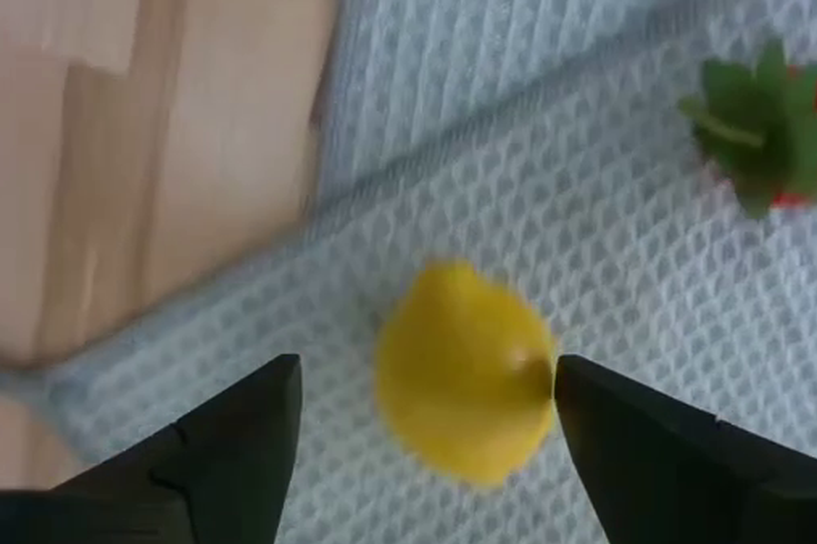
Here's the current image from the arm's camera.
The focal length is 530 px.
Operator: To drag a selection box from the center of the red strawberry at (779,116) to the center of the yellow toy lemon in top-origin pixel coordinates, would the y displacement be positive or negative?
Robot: Positive.
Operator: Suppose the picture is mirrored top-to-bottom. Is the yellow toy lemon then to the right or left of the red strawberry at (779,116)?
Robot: Left.
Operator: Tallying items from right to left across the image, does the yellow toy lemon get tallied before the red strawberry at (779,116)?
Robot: No.
